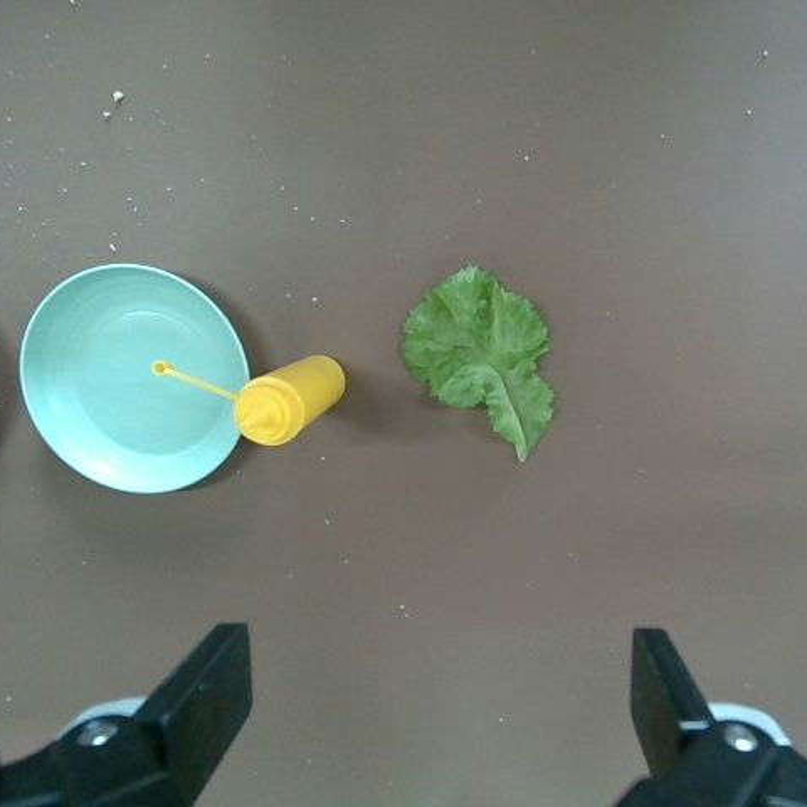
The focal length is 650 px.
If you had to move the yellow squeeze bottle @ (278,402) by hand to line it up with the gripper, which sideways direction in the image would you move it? right
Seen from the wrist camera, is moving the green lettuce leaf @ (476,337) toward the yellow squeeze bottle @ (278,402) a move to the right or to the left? left
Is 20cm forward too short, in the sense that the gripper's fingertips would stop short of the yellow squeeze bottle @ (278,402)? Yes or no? yes
